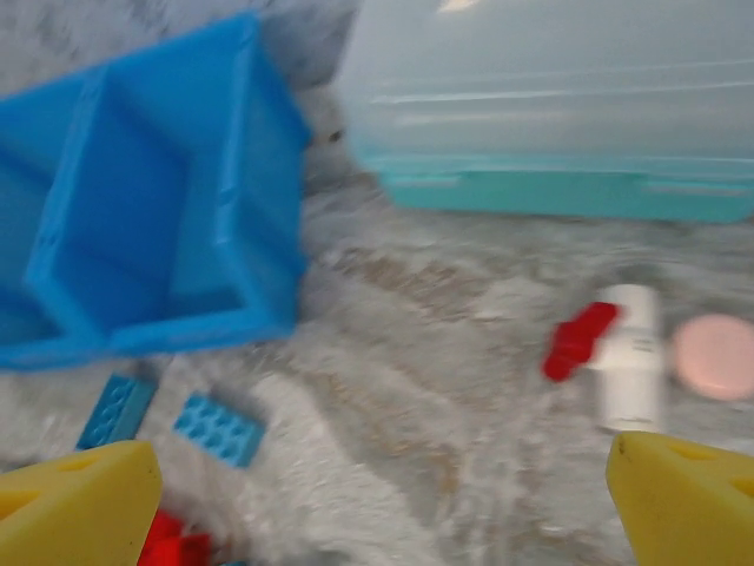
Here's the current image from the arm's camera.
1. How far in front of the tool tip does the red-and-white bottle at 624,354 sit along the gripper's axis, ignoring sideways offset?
140 millimeters.
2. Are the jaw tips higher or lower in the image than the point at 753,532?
Higher.
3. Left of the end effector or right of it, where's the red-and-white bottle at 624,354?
Right.
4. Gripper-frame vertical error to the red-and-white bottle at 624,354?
Down by 70 millimeters.
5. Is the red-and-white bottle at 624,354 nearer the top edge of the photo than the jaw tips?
Yes.
